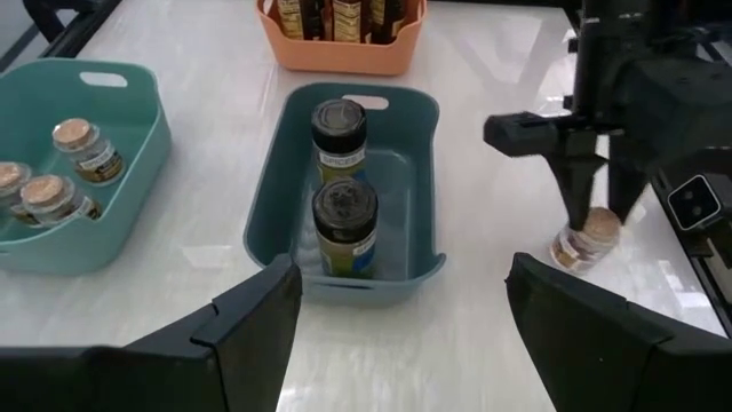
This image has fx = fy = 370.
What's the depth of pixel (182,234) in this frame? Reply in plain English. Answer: The picture puts pixel (182,234) at a depth of 34.7 cm.
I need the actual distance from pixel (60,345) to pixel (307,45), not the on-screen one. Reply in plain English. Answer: The straight-line distance between pixel (60,345) and pixel (307,45) is 38.3 cm.
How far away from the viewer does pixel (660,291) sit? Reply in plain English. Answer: From where the picture was taken, pixel (660,291) is about 33.3 cm away.
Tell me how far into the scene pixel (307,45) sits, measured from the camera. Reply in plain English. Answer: The estimated depth of pixel (307,45) from the camera is 44.8 cm.
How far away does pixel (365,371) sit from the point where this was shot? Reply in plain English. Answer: From the lens, pixel (365,371) is about 28.7 cm away.
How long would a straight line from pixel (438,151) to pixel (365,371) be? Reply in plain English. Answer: Pixel (438,151) and pixel (365,371) are 24.8 cm apart.
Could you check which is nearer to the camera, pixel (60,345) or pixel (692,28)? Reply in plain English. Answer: Between pixel (60,345) and pixel (692,28), the lens is nearest to pixel (692,28).
